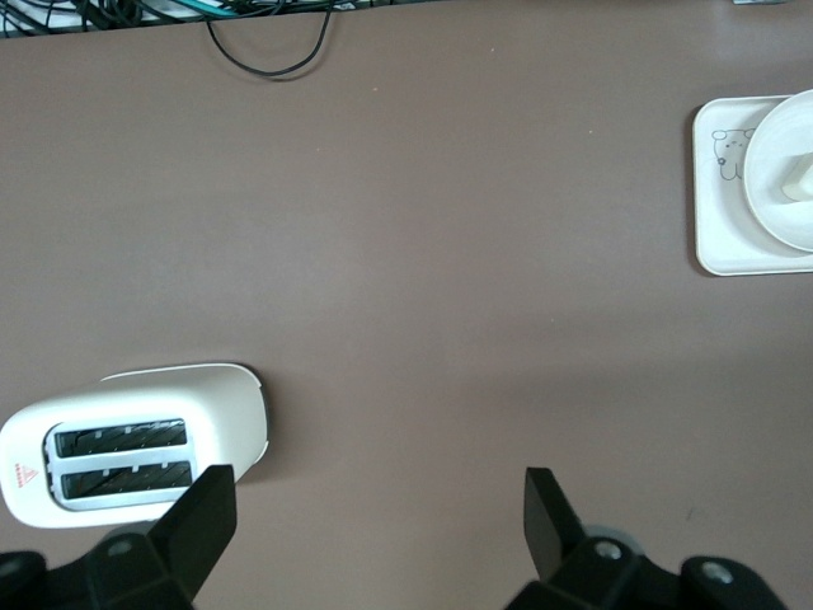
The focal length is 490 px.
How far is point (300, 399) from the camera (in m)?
0.634
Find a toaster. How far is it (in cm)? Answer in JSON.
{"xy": [103, 454], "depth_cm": 49.8}
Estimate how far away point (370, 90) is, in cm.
61.8
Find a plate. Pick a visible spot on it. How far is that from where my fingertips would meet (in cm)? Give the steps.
Where the fingertips would meet: at (379, 496), depth ≈ 16.4 cm
Plate: at (783, 136), depth ≈ 61.0 cm
Ahead = object depth - fingertip depth = 61.0 - 16.4 = 44.6 cm
Right of the fingertips ≈ 47.6 cm
Down from the fingertips ≈ -27.9 cm
Distance = sqrt(ahead^2 + right^2 + down^2) = sqrt(44.6^2 + 47.6^2 + (-27.9)^2) = 70.9 cm
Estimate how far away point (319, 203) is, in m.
0.624
